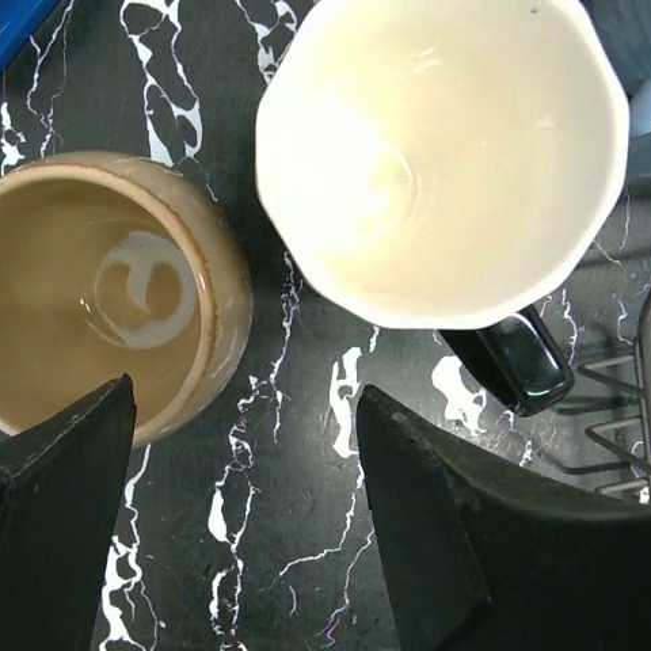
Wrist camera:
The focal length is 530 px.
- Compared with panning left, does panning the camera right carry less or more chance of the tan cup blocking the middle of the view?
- less
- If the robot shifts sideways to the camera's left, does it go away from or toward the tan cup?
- toward
